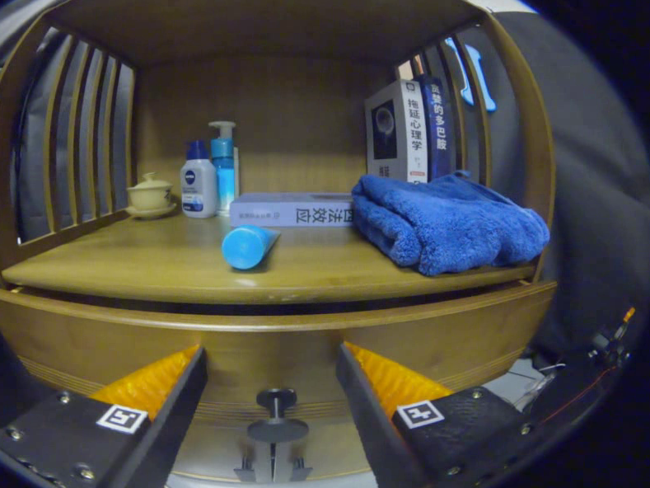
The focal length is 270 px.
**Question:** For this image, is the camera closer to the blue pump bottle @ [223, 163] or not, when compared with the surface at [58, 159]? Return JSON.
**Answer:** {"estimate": false}

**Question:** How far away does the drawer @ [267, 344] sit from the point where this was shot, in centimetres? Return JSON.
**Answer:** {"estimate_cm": 13.4}

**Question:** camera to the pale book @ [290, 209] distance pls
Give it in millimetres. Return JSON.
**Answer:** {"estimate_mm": 333}

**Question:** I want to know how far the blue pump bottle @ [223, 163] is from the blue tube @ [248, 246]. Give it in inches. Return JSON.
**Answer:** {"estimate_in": 10.5}

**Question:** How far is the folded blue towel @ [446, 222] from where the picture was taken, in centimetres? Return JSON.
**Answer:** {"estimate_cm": 18.3}

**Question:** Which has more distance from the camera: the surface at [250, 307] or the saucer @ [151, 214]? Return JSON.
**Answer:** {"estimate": "saucer @ [151, 214]"}

